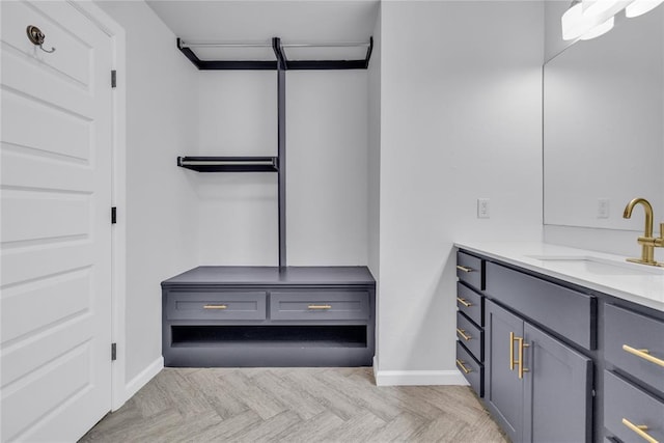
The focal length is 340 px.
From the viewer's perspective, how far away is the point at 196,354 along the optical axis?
7.55 feet

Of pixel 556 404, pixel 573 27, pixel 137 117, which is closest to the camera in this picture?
pixel 556 404

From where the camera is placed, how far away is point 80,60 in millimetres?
1583

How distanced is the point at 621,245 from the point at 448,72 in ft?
4.28

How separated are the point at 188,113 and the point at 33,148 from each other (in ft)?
4.84

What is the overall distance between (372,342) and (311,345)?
0.42 metres

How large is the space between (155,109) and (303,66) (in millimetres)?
1249

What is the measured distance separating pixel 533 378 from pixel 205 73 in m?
3.07

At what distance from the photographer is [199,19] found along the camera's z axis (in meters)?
2.28

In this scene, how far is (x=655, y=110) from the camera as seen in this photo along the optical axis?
1.42 meters

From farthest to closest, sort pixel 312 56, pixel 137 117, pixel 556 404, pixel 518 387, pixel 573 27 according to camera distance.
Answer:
1. pixel 312 56
2. pixel 137 117
3. pixel 573 27
4. pixel 518 387
5. pixel 556 404

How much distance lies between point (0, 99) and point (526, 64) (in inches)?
102

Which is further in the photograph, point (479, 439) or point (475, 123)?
point (475, 123)

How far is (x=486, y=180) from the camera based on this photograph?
208cm

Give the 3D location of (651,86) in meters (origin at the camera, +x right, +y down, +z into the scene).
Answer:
(1.37, -0.58, 1.44)

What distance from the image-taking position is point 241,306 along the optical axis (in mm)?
2299

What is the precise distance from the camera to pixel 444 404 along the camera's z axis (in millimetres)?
1907

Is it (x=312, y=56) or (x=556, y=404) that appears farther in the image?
(x=312, y=56)

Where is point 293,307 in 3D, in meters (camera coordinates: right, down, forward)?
(-0.26, 0.59, 2.29)

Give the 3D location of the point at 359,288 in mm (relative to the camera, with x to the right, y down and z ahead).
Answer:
(186, 457, 2285)

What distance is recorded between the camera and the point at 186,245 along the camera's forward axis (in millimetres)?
2666

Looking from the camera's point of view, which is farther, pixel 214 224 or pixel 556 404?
pixel 214 224

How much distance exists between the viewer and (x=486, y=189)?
2080mm
